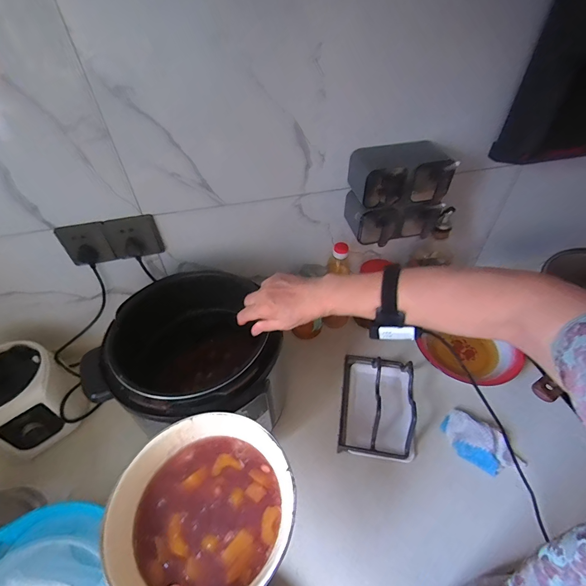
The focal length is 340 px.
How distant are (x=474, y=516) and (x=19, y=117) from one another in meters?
0.970

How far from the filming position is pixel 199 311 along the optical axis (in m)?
0.667

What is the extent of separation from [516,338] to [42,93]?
679 mm

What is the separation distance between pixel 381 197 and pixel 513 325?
355 mm

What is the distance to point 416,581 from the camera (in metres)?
0.532

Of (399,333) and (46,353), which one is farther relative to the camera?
(46,353)

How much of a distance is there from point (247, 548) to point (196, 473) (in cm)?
10.5

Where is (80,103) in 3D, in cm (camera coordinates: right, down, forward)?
(-30.8, -27.5, 49.0)

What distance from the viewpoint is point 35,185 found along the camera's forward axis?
552 millimetres

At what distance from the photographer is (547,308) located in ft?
1.067

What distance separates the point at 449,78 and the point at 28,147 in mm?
679

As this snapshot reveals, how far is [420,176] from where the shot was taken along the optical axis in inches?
24.11

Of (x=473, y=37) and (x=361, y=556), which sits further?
(x=361, y=556)

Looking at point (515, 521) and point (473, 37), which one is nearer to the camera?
point (473, 37)

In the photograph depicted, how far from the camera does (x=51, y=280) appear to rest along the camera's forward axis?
0.686 m

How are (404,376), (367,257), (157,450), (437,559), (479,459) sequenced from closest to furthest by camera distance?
1. (157,450)
2. (437,559)
3. (479,459)
4. (404,376)
5. (367,257)

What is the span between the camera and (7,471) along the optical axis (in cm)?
64.6

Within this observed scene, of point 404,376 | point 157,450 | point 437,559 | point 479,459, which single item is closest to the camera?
point 157,450

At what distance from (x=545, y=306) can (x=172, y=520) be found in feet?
1.522

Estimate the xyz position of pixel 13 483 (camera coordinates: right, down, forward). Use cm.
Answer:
(-52.7, 36.0, 63.7)

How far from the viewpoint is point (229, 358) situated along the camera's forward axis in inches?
27.99

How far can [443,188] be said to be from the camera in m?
0.628

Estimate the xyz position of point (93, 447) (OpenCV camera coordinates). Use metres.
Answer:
(-0.410, 0.319, 0.695)
